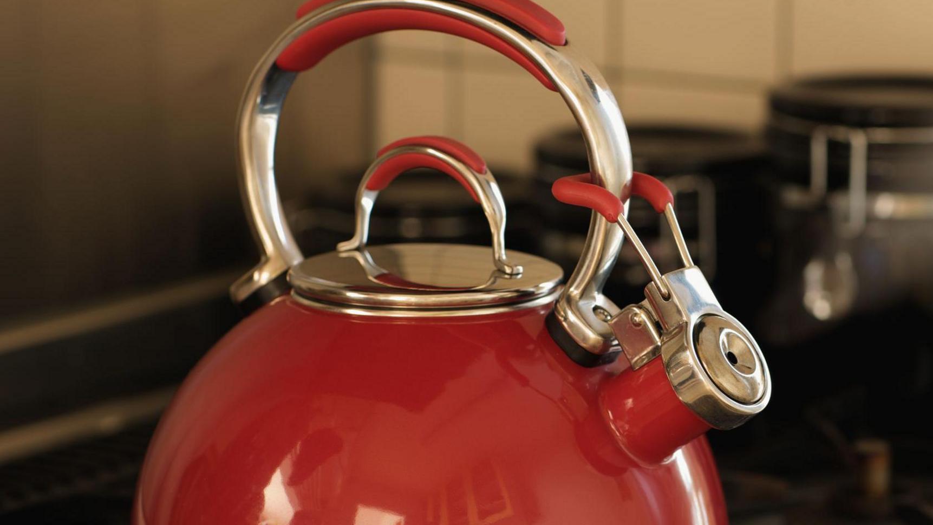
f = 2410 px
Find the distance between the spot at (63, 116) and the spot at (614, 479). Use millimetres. 581 mm
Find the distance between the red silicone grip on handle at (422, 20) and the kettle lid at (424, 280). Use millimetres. 94 mm
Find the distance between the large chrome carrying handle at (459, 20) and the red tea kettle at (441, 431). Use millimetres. 149 mm
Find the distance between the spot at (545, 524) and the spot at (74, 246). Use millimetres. 580 mm
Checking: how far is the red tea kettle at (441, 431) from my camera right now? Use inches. 32.4 in
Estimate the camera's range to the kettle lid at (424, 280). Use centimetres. 87.2 cm
